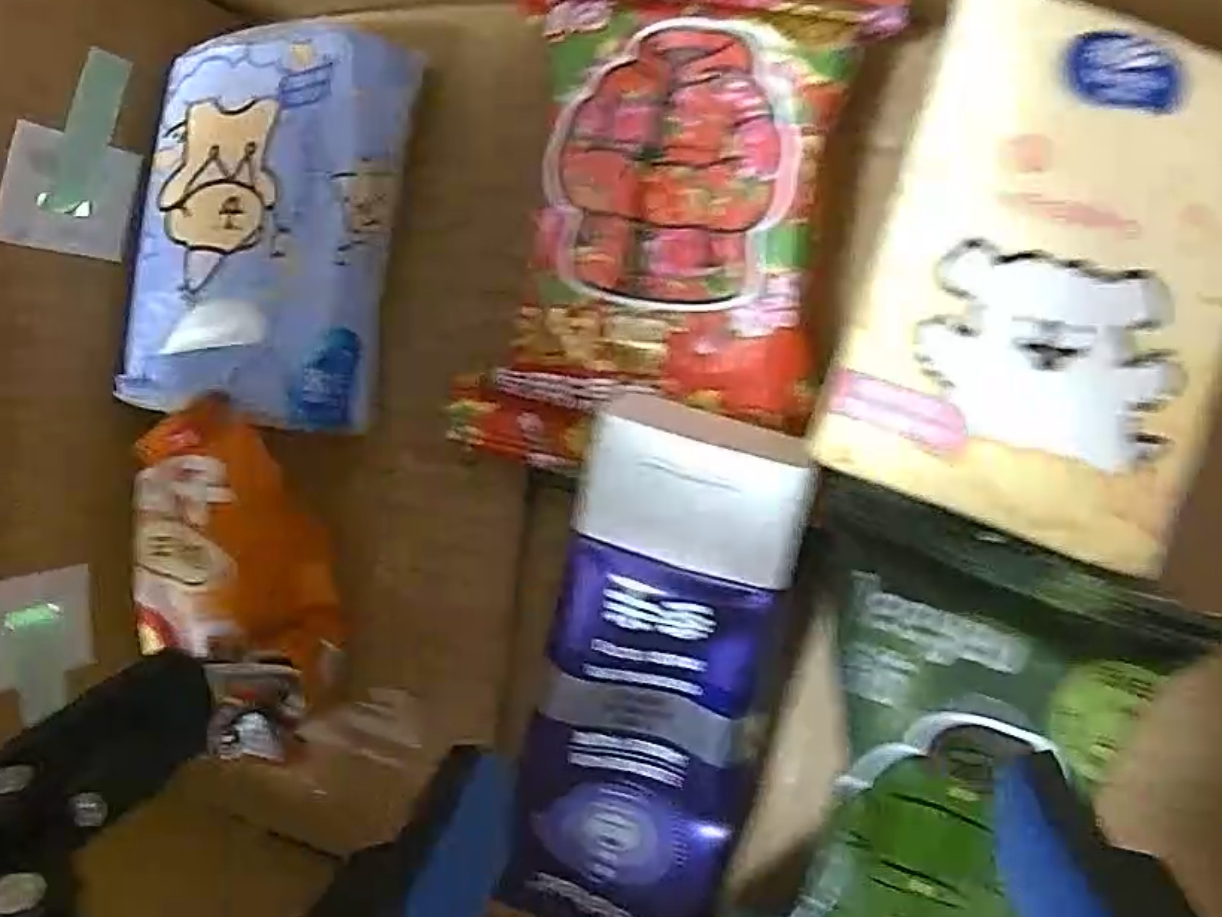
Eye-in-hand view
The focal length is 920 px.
### For someone standing in front of the camera and facing it, is the orange snack bag located at (230, 559) to their right or left?
right

### With pixel columns counted from the left edge, is the centre column minus the orange snack bag located at (230, 559)'s column negative or positive?
positive

